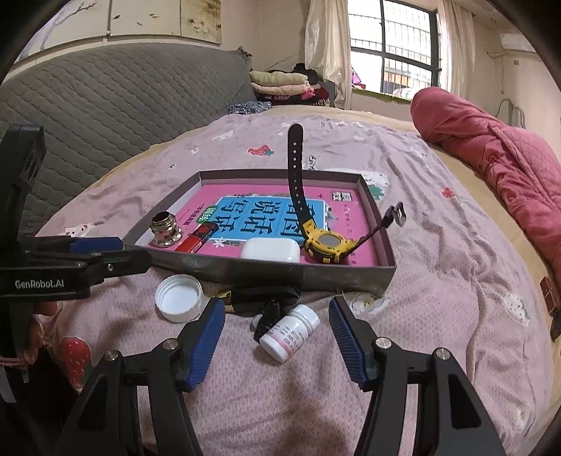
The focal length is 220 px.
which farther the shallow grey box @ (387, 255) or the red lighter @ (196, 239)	red lighter
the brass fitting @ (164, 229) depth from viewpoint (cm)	24
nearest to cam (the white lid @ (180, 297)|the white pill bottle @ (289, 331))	white pill bottle
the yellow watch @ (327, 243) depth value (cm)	22
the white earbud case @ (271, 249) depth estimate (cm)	21
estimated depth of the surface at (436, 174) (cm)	43
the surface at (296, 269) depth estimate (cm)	18
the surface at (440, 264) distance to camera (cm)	22
